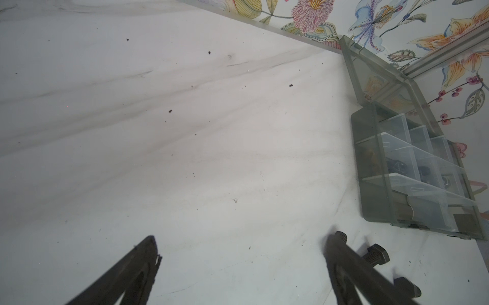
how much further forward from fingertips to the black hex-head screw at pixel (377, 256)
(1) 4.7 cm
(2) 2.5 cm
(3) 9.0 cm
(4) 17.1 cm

3

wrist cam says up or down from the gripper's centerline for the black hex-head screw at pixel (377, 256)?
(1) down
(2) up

1

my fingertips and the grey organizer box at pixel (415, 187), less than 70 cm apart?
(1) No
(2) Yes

2

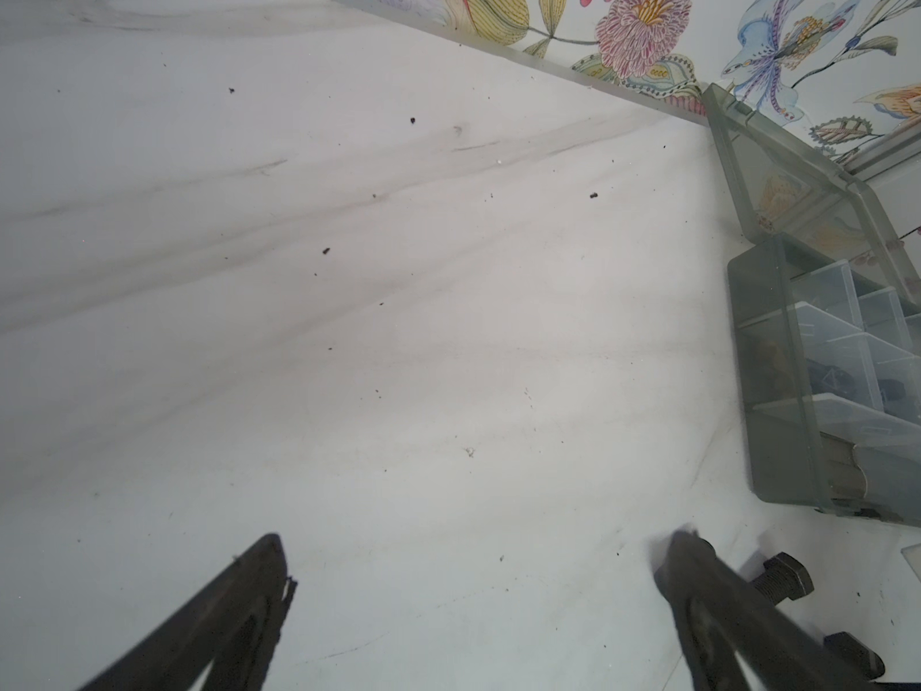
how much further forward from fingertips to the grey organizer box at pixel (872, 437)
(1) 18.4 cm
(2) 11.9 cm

1

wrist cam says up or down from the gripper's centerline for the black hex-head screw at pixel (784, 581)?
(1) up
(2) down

2

